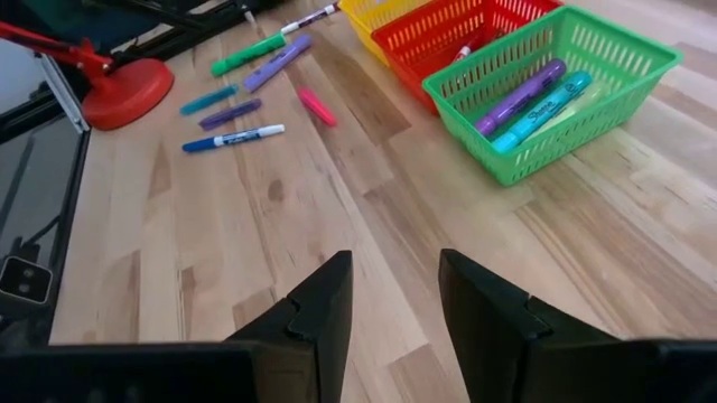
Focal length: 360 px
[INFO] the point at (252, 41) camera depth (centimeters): 59.1
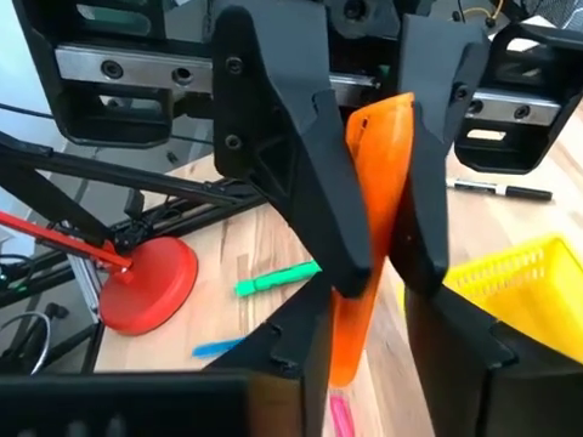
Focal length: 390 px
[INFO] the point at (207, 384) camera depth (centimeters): 3.6
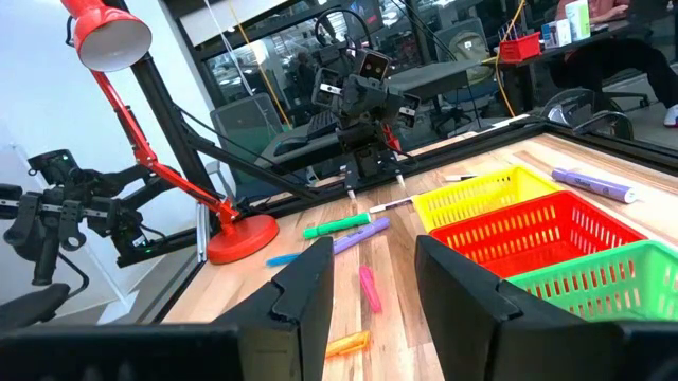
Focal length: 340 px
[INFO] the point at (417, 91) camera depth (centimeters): 106.0
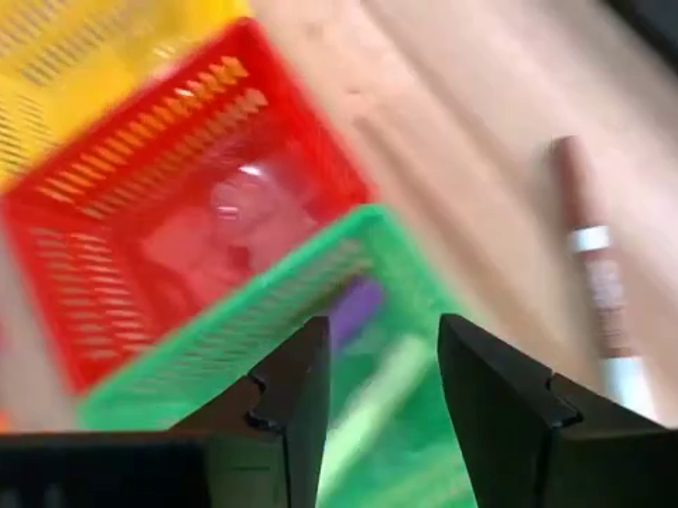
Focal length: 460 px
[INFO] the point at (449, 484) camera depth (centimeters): 17.1
